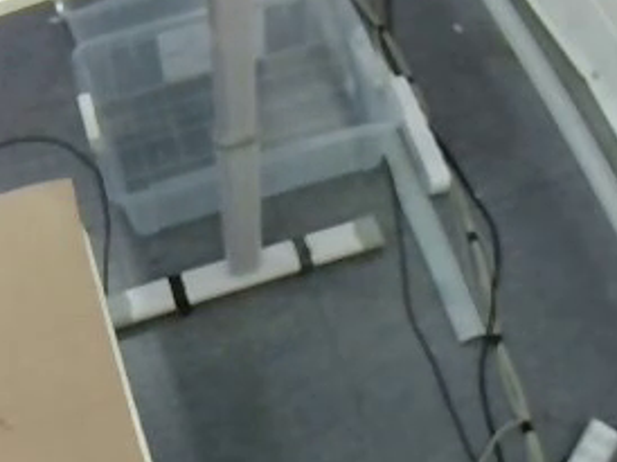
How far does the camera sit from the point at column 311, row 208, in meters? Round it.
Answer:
1.5 m
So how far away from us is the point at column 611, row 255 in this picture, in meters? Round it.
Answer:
1.5 m
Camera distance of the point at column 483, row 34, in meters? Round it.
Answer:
1.8 m
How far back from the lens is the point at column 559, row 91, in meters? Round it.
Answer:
1.7 m
